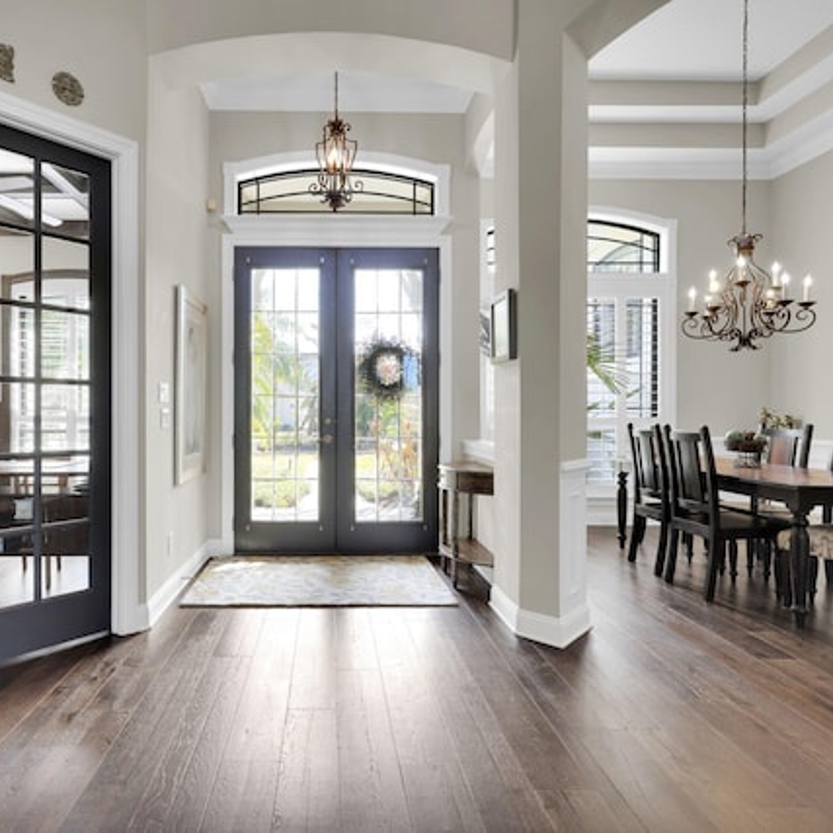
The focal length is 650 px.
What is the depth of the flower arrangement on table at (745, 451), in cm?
447.3
